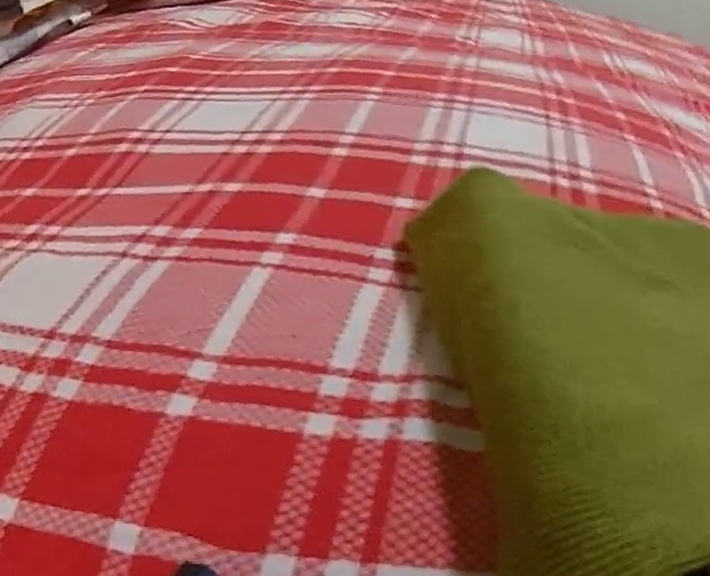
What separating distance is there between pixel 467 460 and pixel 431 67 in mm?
333

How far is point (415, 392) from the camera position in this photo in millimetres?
146

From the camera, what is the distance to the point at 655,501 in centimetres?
8.4

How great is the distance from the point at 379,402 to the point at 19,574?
101 millimetres

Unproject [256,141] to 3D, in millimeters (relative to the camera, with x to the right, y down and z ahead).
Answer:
(-50, -74, 270)

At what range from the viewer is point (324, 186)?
23.3 cm

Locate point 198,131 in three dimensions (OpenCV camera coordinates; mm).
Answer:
(-84, -86, 285)

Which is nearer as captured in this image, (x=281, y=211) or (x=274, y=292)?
(x=274, y=292)

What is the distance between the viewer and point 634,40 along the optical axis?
672 mm

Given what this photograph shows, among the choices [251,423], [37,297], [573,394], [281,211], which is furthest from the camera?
[281,211]

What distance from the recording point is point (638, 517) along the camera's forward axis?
81mm

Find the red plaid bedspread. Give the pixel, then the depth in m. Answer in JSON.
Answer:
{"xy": [137, 343], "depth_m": 0.158}

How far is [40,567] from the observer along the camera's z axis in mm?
101

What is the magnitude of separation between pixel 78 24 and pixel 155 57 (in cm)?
31.7

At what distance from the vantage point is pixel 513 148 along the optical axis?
0.28 metres

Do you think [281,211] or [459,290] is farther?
[281,211]

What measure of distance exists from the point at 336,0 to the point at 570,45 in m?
0.29

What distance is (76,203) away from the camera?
22.7 centimetres
